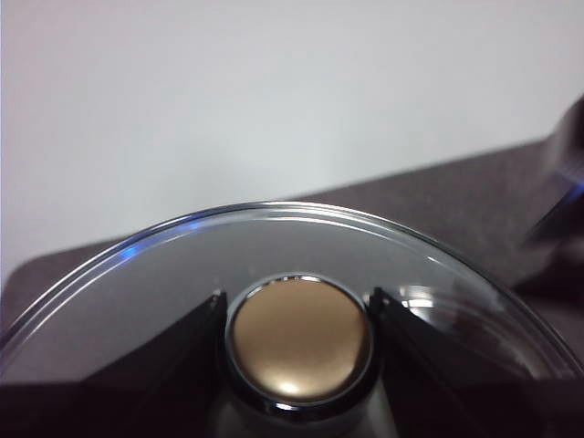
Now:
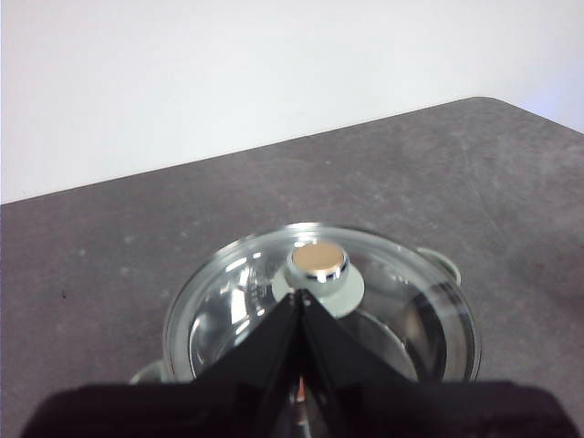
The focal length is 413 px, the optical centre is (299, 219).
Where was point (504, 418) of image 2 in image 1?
on the gripper
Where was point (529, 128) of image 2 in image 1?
out of view
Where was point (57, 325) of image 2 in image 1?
hidden
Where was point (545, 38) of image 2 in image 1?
out of view
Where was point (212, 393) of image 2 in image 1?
on the gripper
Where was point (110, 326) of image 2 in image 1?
hidden
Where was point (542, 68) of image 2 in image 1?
out of view
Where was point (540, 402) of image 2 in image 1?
on the gripper
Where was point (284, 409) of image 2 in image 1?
on the gripper
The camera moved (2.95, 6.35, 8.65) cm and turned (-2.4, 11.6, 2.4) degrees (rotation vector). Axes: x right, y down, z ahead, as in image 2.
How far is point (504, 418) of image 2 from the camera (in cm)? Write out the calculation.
Same point in image 1: it moves with the camera, so can't triangulate
Depth ~ 5.1 cm
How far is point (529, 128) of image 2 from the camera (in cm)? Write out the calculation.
Same point in image 1: out of view, so can't triangulate
Depth ~ 94.7 cm
